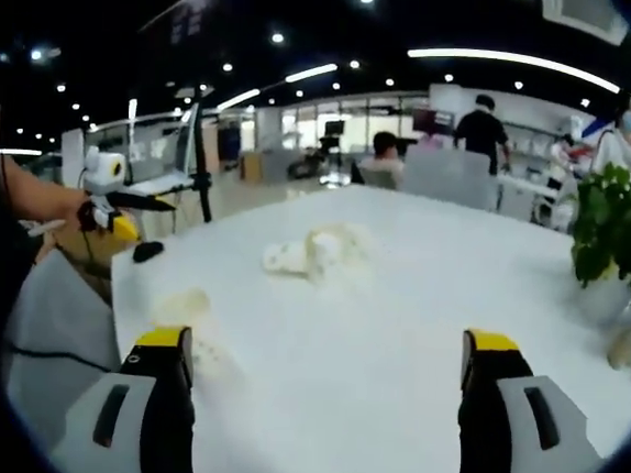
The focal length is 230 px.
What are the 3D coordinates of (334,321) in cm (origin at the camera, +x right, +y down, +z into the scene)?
(2.7, 12.4, 32.3)

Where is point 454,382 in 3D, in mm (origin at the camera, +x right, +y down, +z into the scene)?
(161, 174, 199)

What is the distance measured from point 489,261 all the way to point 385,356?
1.298 feet

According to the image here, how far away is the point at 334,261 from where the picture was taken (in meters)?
0.387

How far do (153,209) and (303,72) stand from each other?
4756 millimetres

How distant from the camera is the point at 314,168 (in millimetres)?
5686

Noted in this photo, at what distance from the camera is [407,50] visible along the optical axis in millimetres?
2797

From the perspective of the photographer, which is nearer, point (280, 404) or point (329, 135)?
point (280, 404)

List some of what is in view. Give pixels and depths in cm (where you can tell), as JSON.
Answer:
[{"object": "plant", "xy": [619, 231]}, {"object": "upright cup", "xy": [184, 311], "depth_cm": 21.5}]

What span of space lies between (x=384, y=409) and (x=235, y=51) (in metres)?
4.504

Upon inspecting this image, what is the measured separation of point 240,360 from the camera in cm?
25.3

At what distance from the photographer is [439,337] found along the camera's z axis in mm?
273

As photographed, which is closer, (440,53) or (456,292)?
(456,292)

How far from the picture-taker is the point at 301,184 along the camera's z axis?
17.460 ft

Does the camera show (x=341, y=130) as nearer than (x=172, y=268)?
No

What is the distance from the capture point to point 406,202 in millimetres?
930

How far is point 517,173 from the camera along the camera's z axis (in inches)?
120.98

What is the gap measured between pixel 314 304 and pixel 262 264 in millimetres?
171
